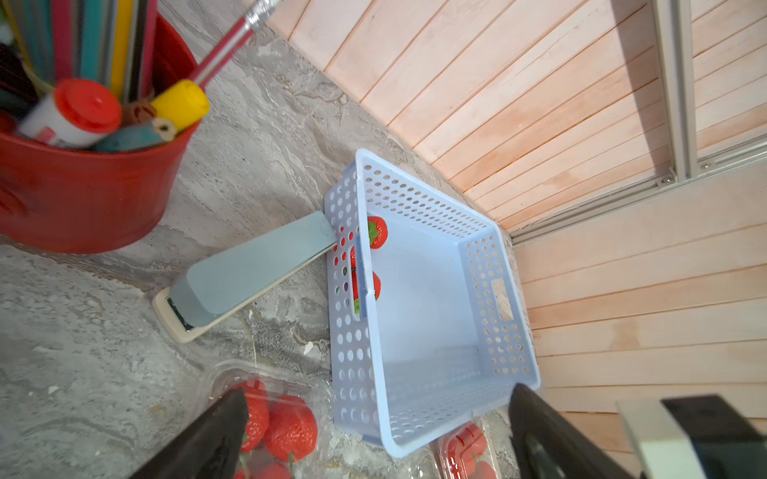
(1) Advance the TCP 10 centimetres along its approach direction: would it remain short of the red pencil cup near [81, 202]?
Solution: no
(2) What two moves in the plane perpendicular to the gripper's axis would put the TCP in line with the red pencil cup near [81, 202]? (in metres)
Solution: 0.137 to the left / 0.049 up
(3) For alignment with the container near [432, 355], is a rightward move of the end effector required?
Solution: yes
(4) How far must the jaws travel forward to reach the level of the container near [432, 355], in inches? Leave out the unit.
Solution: 8.1
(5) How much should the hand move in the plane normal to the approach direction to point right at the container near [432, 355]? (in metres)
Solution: 0.078 to the right / 0.209 down
